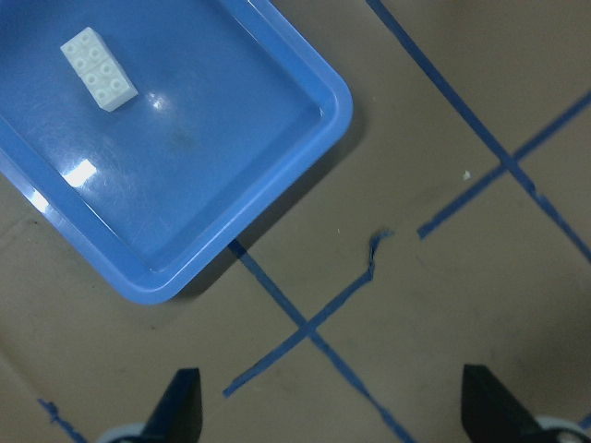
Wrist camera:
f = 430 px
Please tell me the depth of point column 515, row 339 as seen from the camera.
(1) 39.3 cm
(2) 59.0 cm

1

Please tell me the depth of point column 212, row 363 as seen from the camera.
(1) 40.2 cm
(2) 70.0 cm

1

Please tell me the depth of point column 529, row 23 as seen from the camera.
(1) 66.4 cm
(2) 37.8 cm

2

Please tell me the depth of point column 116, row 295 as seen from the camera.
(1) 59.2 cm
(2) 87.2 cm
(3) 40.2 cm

3

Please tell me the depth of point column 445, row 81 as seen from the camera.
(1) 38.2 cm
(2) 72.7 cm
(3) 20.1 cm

1

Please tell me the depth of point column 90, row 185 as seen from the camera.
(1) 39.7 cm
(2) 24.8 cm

1

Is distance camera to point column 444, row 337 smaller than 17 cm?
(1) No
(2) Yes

1

